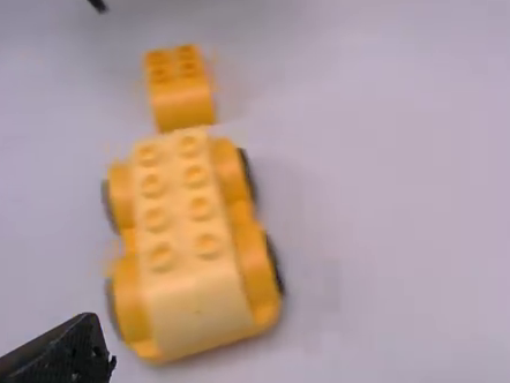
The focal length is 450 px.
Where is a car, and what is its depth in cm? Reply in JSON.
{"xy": [189, 246], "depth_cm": 15.8}
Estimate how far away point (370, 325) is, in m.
0.182
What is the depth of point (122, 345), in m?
0.174
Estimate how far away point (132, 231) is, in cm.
18.1
